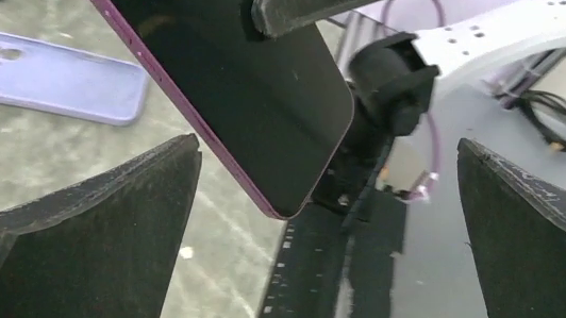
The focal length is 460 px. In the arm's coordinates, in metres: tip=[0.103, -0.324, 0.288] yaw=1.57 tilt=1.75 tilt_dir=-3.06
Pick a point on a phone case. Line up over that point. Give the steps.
Phone case: at (6, 69)
Spot straight below the gripper: (283, 212)
Error right in the picture ≈ -0.213 m
Error up in the picture ≈ 0.226 m
Picture right, in the arm's axes = (cos(yaw), sin(yaw)) = (cos(1.57), sin(1.57)) = (0.001, 1.000)
Picture up, in the arm's axes = (-sin(yaw), cos(yaw)) = (-1.000, 0.001)
Move = error right · picture right + error up · picture up = -0.213 · (0.001, 1.000) + 0.226 · (-1.000, 0.001) = (-0.226, -0.213) m
Target = tip + move = (0.103, -0.324) + (-0.226, -0.213) = (-0.123, -0.537) m
Distance to move = √((-0.226)² + (-0.213)²) = 0.311 m
Lined up before the move (within 0.02 m)? 0.311 ≥ 0.02, so no
